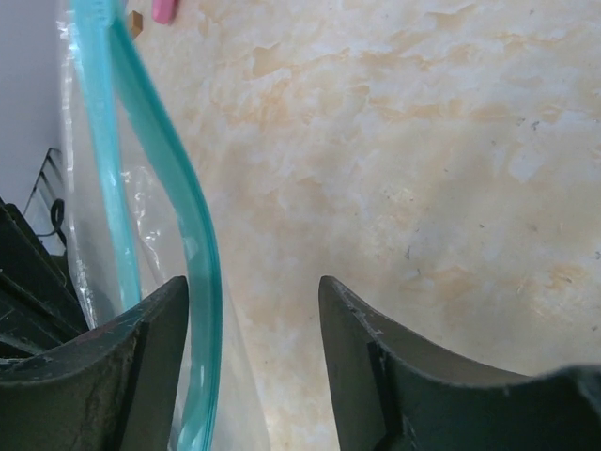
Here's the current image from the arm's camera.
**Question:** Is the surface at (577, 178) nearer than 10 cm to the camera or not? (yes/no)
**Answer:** No.

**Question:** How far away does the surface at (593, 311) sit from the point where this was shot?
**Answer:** About 18.1 cm.

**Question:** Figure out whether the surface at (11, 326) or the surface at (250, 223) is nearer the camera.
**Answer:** The surface at (11, 326).

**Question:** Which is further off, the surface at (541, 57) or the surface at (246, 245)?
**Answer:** The surface at (246, 245).

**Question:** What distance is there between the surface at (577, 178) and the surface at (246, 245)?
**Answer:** About 20.8 cm.

